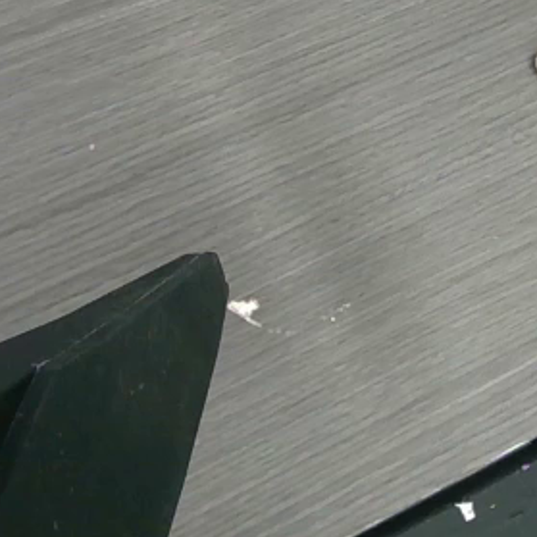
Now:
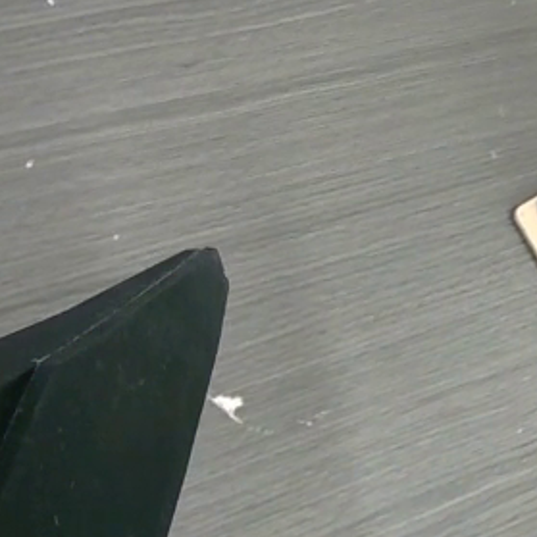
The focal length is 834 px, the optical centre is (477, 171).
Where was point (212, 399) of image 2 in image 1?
[226, 305]
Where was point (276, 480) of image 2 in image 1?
[306, 379]
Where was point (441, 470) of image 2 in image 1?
[481, 349]
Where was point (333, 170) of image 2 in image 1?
[322, 38]
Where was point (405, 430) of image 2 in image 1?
[437, 312]
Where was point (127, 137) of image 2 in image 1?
[83, 32]
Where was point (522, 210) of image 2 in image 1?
out of view
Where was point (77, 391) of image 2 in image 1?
on the gripper
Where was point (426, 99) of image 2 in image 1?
out of view
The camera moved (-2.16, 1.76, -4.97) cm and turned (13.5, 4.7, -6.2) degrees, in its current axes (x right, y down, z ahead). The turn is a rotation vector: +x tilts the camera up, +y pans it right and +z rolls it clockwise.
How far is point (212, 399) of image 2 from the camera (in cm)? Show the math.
Match in image 1: (226, 305)
Lens distortion: small
With the camera's turn undone = (226, 305) rotated by (-13.5, -4.7, 6.2) degrees = (104, 490)
Disparity in x = 104 - 212 = -108 px
Pixels from centre = 104 - 477 = -373 px
Depth = (focal length × move right - pixels from centre × move ahead) / disparity = (834 × (-2.16) - (-373) × (-4.97)) / (-108) = (-1801.44 - 1853.81) / (-108) = -3655.25 / (-108) = 33.8 cm
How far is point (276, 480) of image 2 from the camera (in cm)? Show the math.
Match in image 1: (306, 379)
Lens distortion: small
With the camera's turn undone = (306, 379) rotated by (-13.5, -4.7, 6.2) degrees = (178, 586)
Disparity in y = 586 - 480 = 106 px
Pixels from centre = 586 - 171 = 415 px
Depth = (focal length × move down - pixels from centre × move ahead) / disparity = (834 × 1.76 - 415 × (-4.97)) / 106 = (1467.84 - (-2062.55)) / 106 = 3530.39 / 106 = 33.3 cm
